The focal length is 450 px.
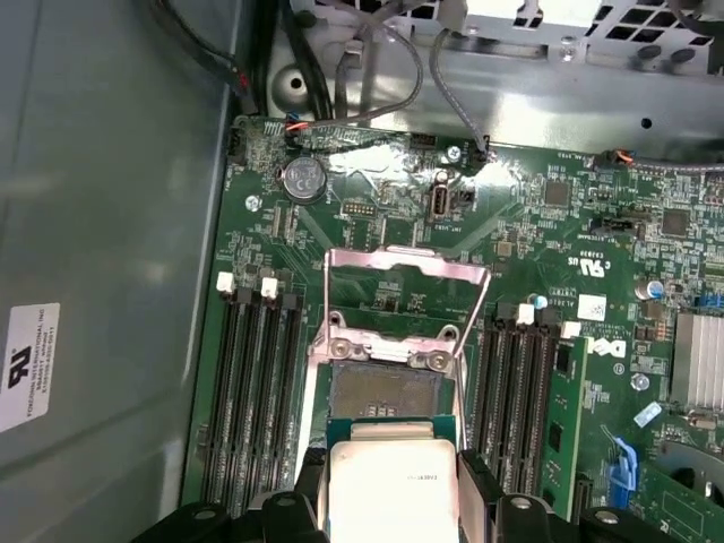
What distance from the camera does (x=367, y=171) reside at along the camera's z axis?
0.219 metres

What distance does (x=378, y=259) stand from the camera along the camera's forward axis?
0.163m

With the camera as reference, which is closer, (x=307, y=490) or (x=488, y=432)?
(x=307, y=490)

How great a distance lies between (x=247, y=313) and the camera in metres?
0.212

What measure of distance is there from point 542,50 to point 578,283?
0.412ft

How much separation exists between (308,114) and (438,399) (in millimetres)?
160

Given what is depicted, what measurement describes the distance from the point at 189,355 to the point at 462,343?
0.128m

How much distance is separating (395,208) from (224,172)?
8.7 cm

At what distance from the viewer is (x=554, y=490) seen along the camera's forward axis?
190 mm

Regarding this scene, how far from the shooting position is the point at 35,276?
10.8 cm

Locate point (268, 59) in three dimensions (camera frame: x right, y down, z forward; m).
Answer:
(-0.050, -0.118, 0.240)

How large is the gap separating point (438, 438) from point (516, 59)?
19.6cm

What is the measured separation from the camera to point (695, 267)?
0.213 m

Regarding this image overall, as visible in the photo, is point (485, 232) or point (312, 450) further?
point (485, 232)

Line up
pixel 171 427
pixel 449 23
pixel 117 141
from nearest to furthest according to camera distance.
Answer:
pixel 117 141
pixel 449 23
pixel 171 427

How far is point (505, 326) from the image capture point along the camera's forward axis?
0.203 m

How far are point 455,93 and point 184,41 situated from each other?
0.450 feet

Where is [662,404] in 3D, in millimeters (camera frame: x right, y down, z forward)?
(144, 60, 211)

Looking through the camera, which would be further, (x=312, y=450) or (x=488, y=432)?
(x=488, y=432)

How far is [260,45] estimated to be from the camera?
0.782ft

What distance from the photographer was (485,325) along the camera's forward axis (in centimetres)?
21.2

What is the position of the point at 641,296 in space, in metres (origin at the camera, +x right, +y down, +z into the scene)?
(0.134, 0.009, 0.212)

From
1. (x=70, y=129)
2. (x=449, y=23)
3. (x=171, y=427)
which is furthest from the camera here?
(x=171, y=427)
